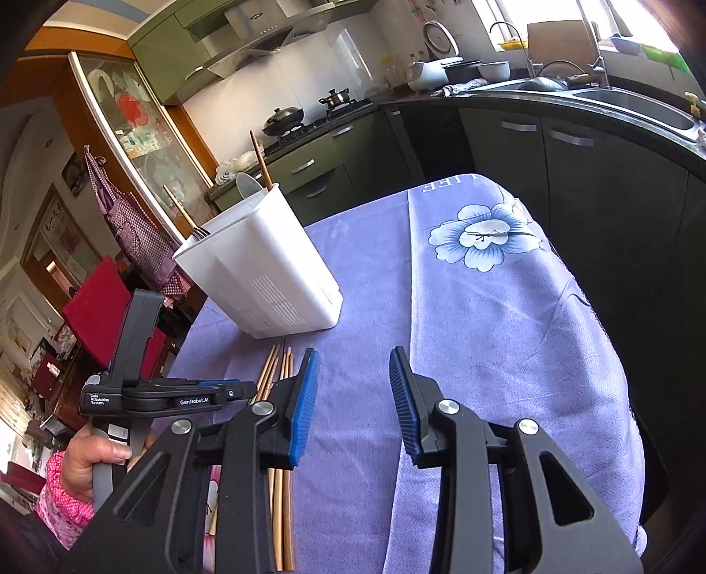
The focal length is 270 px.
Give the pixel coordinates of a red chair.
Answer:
[102,318]

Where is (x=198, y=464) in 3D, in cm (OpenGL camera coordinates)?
(-4.7, -5.3, -6.2)

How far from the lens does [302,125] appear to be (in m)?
1.667

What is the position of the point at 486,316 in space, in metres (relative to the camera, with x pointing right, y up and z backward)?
(0.121, -0.022, -0.221)

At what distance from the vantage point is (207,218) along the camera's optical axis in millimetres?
1486

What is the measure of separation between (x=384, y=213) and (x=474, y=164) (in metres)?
0.701

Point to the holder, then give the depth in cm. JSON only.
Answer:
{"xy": [265, 270], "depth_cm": 24.2}

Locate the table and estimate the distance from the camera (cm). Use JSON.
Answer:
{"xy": [508, 309], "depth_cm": 21.4}

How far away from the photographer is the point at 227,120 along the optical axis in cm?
169.7

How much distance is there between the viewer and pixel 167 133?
1264 millimetres

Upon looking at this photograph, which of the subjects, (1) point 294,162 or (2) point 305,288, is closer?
(2) point 305,288

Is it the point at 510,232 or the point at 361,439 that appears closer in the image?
the point at 361,439

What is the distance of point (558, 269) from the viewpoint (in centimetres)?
20.9

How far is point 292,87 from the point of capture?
165.6cm

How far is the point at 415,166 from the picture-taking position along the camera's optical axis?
153.9cm

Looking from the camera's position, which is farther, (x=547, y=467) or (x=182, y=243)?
(x=182, y=243)

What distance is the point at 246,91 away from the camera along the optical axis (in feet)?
5.228

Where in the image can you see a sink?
[618, 102]

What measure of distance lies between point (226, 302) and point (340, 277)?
0.151 meters

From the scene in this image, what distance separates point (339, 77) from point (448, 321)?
2.259m

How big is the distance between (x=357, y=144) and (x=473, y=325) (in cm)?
162.6
